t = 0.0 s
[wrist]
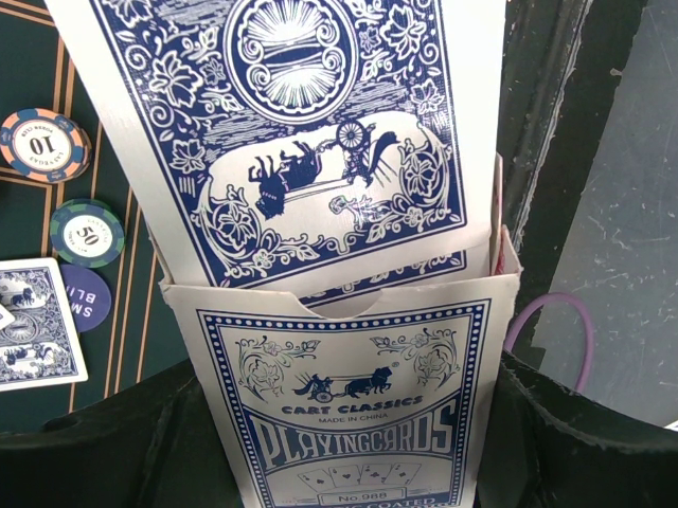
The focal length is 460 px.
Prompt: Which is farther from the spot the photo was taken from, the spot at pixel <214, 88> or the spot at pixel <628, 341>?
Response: The spot at pixel <628, 341>

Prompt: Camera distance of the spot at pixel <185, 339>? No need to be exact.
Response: Around 90 millimetres

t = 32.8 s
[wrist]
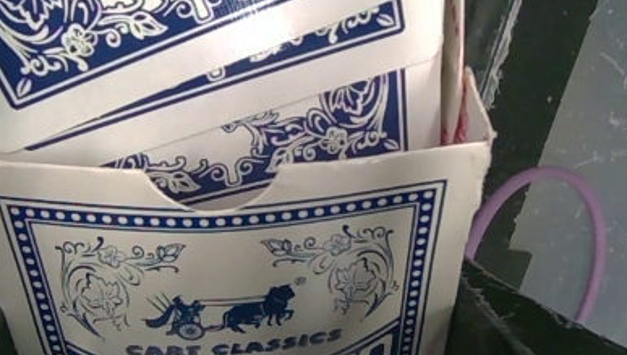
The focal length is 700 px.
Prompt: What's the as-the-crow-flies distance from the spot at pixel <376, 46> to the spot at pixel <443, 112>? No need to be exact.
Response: Around 15 millimetres

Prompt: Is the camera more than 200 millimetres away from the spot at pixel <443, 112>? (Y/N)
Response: N

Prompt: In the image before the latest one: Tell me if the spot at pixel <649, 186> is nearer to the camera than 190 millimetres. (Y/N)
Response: N

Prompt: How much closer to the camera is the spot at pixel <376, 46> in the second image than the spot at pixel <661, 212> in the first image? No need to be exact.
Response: 287 millimetres

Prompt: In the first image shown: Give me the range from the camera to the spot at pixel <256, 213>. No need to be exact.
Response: Around 83 millimetres

